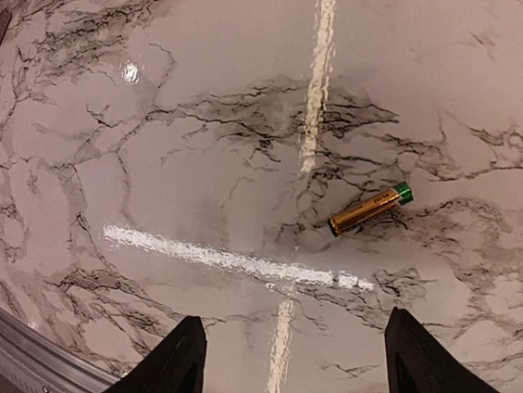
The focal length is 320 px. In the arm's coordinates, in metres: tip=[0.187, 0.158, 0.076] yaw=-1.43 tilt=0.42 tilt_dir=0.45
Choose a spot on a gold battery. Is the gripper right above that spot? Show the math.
Gold battery: pixel (348, 219)
Going straight down, the gripper lands at: (311, 259)
Gap right in the picture ~ 0.019 m
Gap up in the picture ~ 0.024 m
Picture right, in the arm's axes = (cos(yaw), sin(yaw)) = (cos(-1.43), sin(-1.43)) = (0.140, -0.990)
Picture up, in the arm's axes = (-sin(yaw), cos(yaw)) = (0.990, 0.140)
Move = gap right * picture right + gap up * picture up = 0.019 * (0.140, -0.990) + 0.024 * (0.990, 0.140) = (0.026, -0.015) m
Target = tip + move = (0.187, 0.158) + (0.026, -0.015) = (0.213, 0.143) m
Distance to move = sqrt(0.026**2 + (-0.015)**2) = 0.030 m
Lined up (within 0.02 m)? 0.030 >= 0.02, so no
